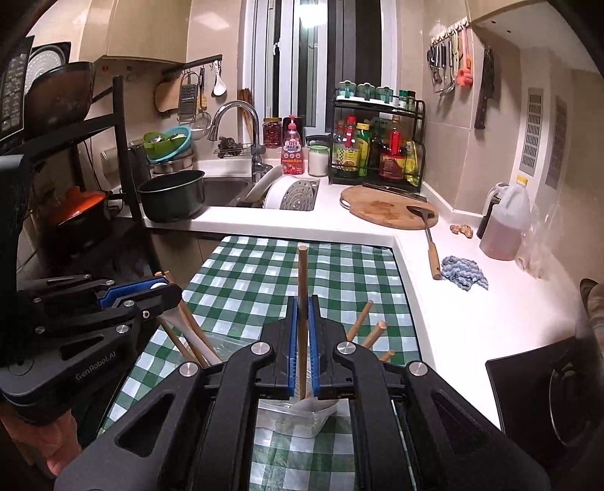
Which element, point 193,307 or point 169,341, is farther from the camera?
point 193,307

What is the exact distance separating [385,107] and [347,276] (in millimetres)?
734

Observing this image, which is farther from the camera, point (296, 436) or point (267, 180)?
point (267, 180)

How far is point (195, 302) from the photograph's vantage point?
1.443ft

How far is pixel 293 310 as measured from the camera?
0.358 ft

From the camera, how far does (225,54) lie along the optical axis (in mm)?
807

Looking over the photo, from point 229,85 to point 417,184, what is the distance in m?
1.007

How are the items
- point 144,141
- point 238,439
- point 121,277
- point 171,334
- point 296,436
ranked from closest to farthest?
point 238,439 < point 171,334 < point 296,436 < point 121,277 < point 144,141

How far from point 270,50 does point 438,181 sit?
3.446 ft

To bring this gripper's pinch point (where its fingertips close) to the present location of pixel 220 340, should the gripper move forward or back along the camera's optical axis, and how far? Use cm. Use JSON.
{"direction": "forward", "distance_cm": 23.6}

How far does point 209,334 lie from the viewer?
1.218 ft

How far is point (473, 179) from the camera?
0.557 metres

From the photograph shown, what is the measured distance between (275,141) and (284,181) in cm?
41.4

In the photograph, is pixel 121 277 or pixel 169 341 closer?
pixel 169 341

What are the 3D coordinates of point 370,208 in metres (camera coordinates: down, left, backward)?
(-0.119, -0.213, -0.686)

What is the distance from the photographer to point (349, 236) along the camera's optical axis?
0.613 metres

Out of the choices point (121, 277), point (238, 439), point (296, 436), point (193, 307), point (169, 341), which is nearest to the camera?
point (238, 439)

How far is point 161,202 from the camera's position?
1.829 feet

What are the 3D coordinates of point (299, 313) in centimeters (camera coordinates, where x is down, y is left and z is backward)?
(3.5, 0.1, -11.8)

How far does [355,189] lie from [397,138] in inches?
11.28

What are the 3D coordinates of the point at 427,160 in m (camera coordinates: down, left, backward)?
(-0.361, -0.523, -0.817)

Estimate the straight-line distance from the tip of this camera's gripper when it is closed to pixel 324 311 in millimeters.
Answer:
320

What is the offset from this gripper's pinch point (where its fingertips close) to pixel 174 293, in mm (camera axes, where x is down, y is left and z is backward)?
(-3, 94, -19)

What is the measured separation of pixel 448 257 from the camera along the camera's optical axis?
449mm

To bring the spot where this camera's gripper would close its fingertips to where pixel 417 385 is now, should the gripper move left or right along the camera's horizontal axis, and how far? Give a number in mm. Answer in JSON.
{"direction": "right", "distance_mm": 36}

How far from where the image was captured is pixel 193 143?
42.02 inches

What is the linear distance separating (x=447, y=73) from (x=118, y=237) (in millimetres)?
1248
